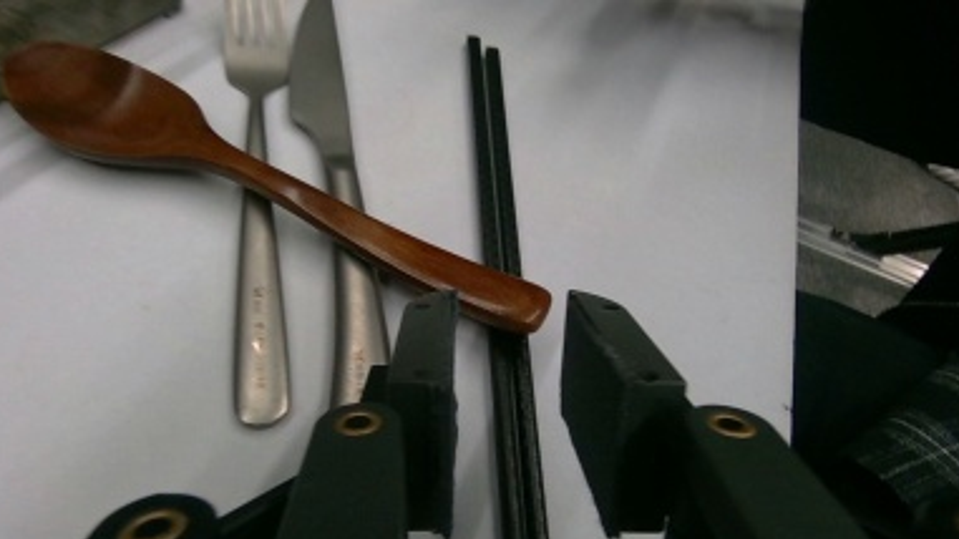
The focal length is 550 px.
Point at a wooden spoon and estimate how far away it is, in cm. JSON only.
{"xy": [242, 162], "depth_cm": 16.0}
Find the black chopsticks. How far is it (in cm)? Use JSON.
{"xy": [497, 190], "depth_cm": 18.9}
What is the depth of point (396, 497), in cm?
5.7
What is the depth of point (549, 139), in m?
0.215
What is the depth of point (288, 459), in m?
0.127
